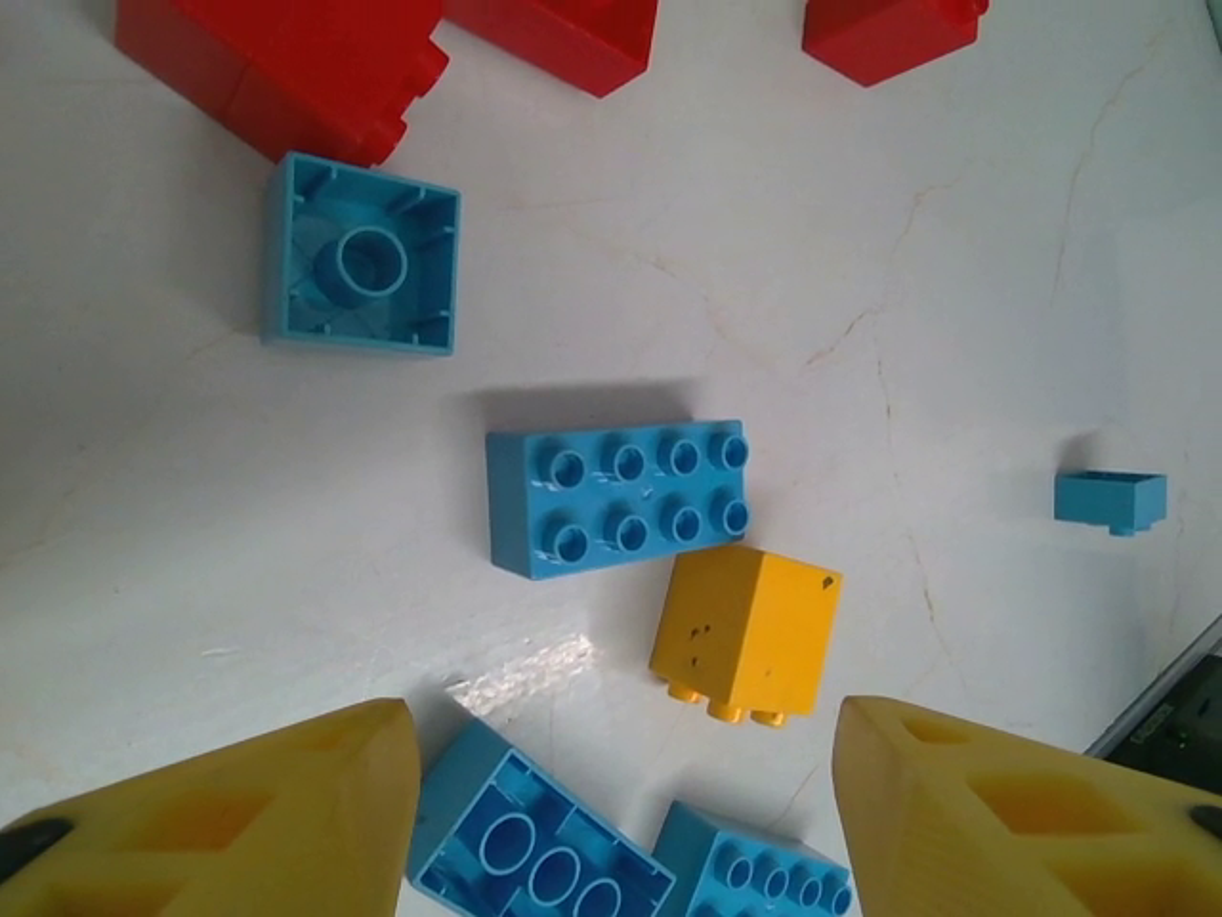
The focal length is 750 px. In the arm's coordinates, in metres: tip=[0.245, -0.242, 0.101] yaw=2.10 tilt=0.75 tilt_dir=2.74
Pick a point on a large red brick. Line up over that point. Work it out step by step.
Large red brick: at (287, 67)
Going straight down, the gripper lands at: (391, 613)
Gap right in the picture ≈ -0.026 m
Gap up in the picture ≈ 0.096 m
Picture right, in the arm's axes = (cos(yaw), sin(yaw)) = (cos(2.10), sin(2.10)) = (-0.505, 0.863)
Picture up, in the arm's axes = (-sin(yaw), cos(yaw)) = (-0.863, -0.505)
Move = gap right * picture right + gap up * picture up = -0.026 * (-0.505, 0.863) + 0.096 * (-0.863, -0.505) = (-0.070, -0.071) m
Goal = tip + move = (0.245, -0.242) + (-0.070, -0.071) = (0.175, -0.313) m
Distance to move = sqrt((-0.070)^2 + (-0.071)^2) = 0.100 m
Lined up before moving (within 0.02 m)? 0.100 >= 0.02, so no
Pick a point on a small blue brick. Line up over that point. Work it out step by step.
Small blue brick: at (1110, 501)
Going straight down, the gripper lands at: (391, 613)
Gap right in the picture ≈ 0.297 m
Gap up in the picture ≈ 0.006 m
Picture right, in the arm's axes = (cos(yaw), sin(yaw)) = (cos(2.10), sin(2.10)) = (-0.505, 0.863)
Picture up, in the arm's axes = (-sin(yaw), cos(yaw)) = (-0.863, -0.505)
Move = gap right * picture right + gap up * picture up = 0.297 * (-0.505, 0.863) + 0.006 * (-0.863, -0.505) = (-0.155, 0.253) m
Goal = tip + move = (0.245, -0.242) + (-0.155, 0.253) = (0.090, 0.011) m
Distance to move = sqrt((-0.155)^2 + 0.253^2) = 0.297 m
Lined up before moving (within 0.02 m)? 0.297 >= 0.02, so no
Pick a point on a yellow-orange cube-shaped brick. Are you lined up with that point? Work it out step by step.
Yellow-orange cube-shaped brick: at (745, 631)
Going straight down, the gripper lands at: (391, 613)
Gap right in the picture ≈ 0.076 m
Gap up in the picture ≈ -0.009 m
Picture right, in the arm's axes = (cos(yaw), sin(yaw)) = (cos(2.10), sin(2.10)) = (-0.505, 0.863)
Picture up, in the arm's axes = (-sin(yaw), cos(yaw)) = (-0.863, -0.505)
Move = gap right * picture right + gap up * picture up = 0.076 * (-0.505, 0.863) + (-0.009) * (-0.863, -0.505) = (-0.031, 0.070) m
Goal = tip + move = (0.245, -0.242) + (-0.031, 0.070) = (0.214, -0.172) m
Distance to move = sqrt((-0.031)^2 + 0.070^2) = 0.077 m
Lined up (within 0.02 m)? 0.077 >= 0.02, so no
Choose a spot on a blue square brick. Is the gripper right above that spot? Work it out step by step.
Blue square brick: at (363, 255)
Going straight down, the gripper lands at: (391, 613)
Gap right in the picture ≈ -0.010 m
Gap up in the picture ≈ 0.073 m
Picture right, in the arm's axes = (cos(yaw), sin(yaw)) = (cos(2.10), sin(2.10)) = (-0.505, 0.863)
Picture up, in the arm's axes = (-sin(yaw), cos(yaw)) = (-0.863, -0.505)
Move = gap right * picture right + gap up * picture up = -0.010 * (-0.505, 0.863) + 0.073 * (-0.863, -0.505) = (-0.058, -0.045) m
Goal = tip + move = (0.245, -0.242) + (-0.058, -0.045) = (0.187, -0.287) m
Distance to move = sqrt((-0.058)^2 + (-0.045)^2) = 0.073 m
Lined up (within 0.02 m)? 0.073 >= 0.02, so no
